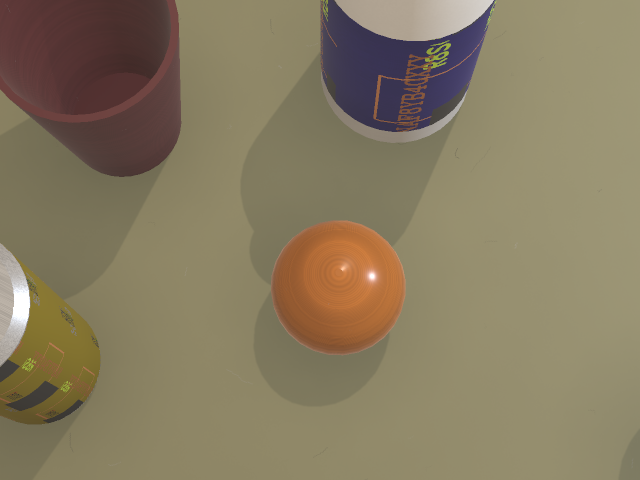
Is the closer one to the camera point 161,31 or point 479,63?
point 161,31

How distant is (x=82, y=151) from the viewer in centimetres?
48.1

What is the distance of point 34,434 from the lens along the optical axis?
1.639ft

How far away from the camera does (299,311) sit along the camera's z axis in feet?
1.52

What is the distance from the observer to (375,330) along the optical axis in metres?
0.47

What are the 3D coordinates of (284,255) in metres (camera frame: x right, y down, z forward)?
(-0.014, 0.006, 0.476)

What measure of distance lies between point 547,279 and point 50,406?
22.0 cm

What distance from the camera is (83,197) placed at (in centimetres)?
52.6

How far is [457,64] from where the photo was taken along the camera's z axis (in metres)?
0.46

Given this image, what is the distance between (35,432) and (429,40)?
0.24m

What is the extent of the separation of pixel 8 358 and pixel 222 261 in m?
0.15

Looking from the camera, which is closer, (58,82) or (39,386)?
(39,386)

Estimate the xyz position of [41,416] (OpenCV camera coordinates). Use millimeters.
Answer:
(-113, 72, 474)

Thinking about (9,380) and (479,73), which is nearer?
(9,380)

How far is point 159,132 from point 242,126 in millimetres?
58

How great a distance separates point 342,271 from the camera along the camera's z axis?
0.46 metres

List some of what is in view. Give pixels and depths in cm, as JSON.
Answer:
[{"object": "ball", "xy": [338, 287], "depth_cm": 45.8}]

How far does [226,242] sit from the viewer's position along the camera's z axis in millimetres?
520
